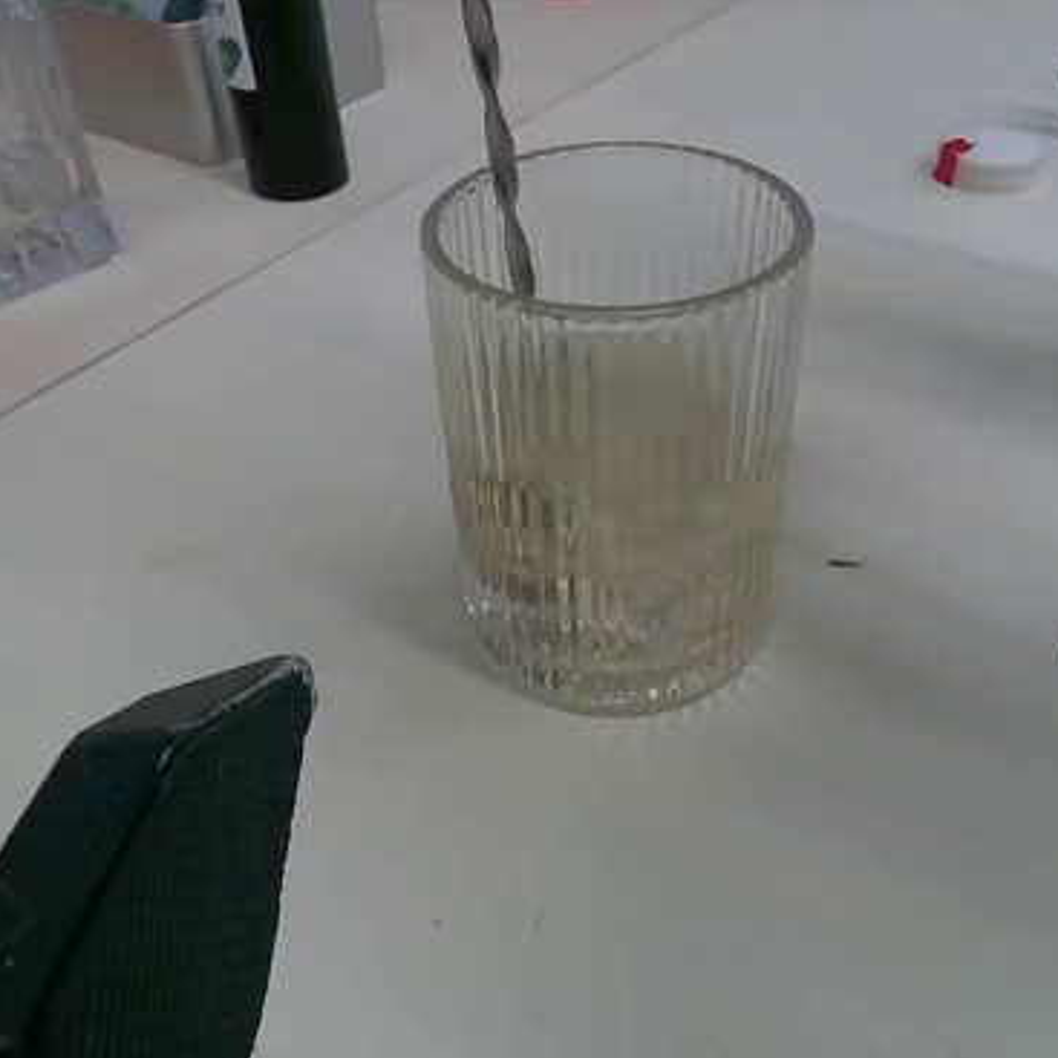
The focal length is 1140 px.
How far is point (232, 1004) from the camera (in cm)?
7.9
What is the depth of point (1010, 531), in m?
0.28
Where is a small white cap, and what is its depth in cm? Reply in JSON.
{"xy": [984, 157], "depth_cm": 40.8}
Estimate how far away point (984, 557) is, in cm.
27.0
